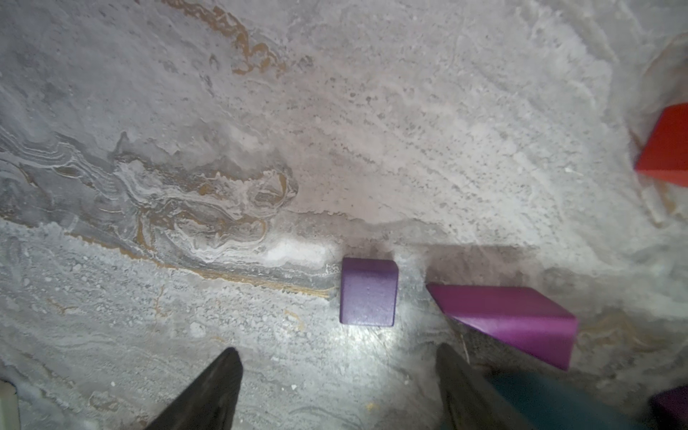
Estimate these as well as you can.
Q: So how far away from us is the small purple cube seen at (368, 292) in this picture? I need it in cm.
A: 12.2cm
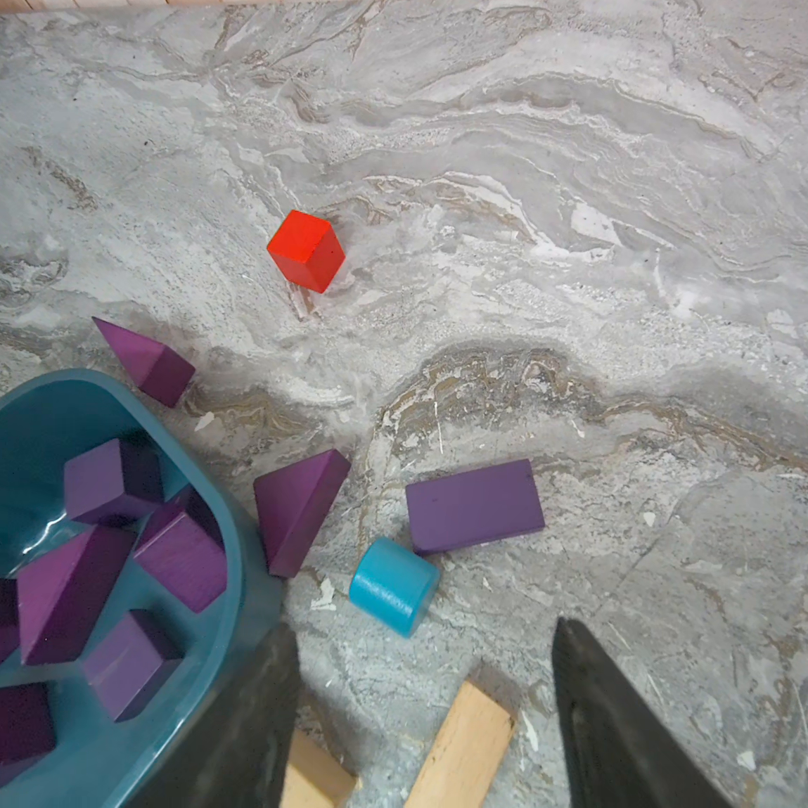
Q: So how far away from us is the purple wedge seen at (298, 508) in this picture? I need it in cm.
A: 21.7cm
